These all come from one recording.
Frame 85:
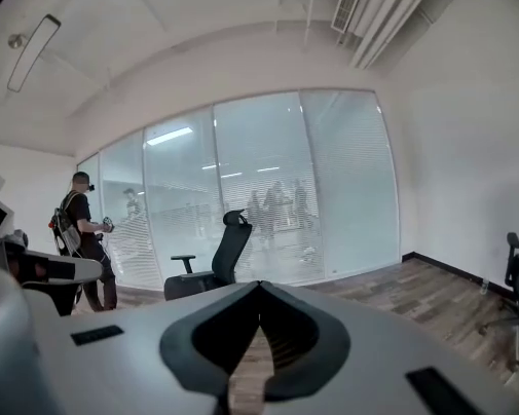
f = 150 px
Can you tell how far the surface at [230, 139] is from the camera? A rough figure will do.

169 cm.

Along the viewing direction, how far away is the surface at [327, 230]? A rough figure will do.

165 cm.

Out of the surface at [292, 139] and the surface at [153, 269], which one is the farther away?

The surface at [153, 269].

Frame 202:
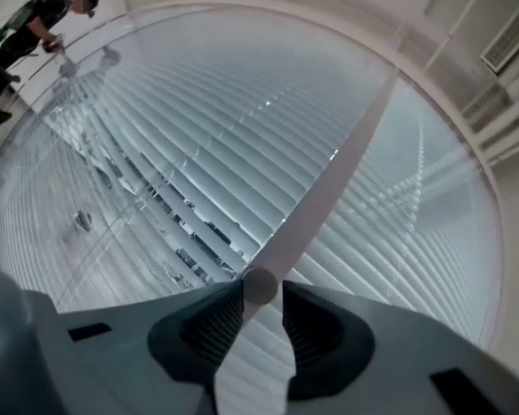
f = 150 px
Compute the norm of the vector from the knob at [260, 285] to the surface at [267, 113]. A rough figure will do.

23 cm.

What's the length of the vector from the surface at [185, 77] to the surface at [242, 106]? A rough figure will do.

17 cm.

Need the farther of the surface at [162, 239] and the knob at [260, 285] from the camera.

The surface at [162, 239].

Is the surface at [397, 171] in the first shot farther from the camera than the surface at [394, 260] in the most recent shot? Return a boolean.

True

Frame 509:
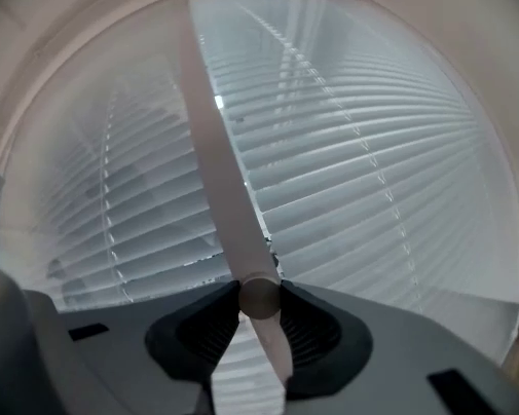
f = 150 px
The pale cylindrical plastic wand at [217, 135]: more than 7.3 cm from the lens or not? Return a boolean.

True

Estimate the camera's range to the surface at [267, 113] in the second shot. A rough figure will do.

22 cm.

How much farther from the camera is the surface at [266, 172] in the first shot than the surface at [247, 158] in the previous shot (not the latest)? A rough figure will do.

148 cm.

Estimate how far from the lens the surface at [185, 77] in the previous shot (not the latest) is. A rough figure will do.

25 cm.

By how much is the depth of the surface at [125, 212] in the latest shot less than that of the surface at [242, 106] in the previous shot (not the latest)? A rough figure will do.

8 cm.

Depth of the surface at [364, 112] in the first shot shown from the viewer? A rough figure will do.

152 cm.

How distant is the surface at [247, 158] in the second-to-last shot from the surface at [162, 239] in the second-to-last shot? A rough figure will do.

14 cm.

